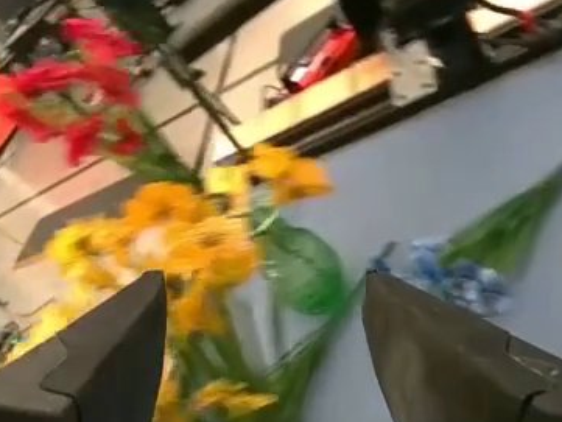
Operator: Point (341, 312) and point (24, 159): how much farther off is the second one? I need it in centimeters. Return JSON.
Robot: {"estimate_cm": 434.6}
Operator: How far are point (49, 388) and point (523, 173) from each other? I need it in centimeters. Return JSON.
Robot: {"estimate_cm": 50.8}
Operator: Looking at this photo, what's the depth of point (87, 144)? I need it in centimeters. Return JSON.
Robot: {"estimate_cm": 33.9}
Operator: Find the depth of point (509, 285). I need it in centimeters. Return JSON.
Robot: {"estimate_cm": 43.3}
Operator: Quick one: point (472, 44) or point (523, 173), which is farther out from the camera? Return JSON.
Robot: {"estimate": "point (472, 44)"}
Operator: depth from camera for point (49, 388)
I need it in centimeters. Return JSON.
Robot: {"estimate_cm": 5.6}
